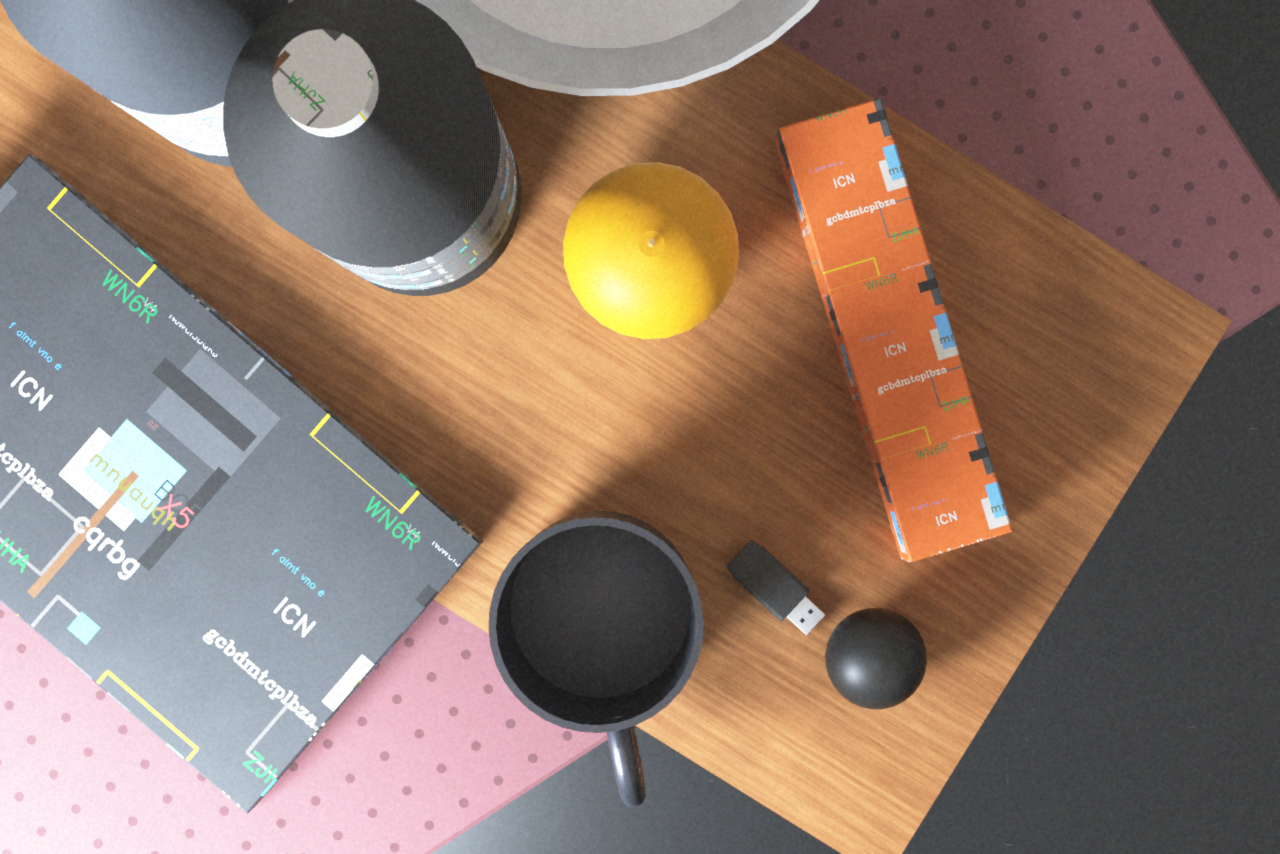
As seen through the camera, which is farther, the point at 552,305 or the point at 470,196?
the point at 552,305

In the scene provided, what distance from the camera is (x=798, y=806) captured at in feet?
3.296

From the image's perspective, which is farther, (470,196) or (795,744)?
(795,744)

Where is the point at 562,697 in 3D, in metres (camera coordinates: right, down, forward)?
(-0.032, 0.113, 0.971)

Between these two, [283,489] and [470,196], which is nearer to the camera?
[470,196]

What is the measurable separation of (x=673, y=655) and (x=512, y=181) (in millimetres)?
218

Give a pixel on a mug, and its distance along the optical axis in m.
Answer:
[598, 630], 1.001 m

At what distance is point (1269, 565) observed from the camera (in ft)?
5.372

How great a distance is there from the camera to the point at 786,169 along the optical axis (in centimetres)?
99.1

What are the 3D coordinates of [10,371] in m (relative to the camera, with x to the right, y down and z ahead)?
(-0.266, -0.023, 0.985)

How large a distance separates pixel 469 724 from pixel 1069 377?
0.983 ft

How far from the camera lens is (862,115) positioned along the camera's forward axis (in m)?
0.970

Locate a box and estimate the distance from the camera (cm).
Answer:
(891,331), 96.9 cm

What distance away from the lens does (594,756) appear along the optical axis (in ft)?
5.366

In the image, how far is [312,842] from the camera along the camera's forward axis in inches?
39.55

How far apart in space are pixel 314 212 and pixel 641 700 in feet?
0.930

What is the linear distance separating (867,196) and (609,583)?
19.8 cm

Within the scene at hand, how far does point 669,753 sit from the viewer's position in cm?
163.6

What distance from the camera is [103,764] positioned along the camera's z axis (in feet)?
3.296
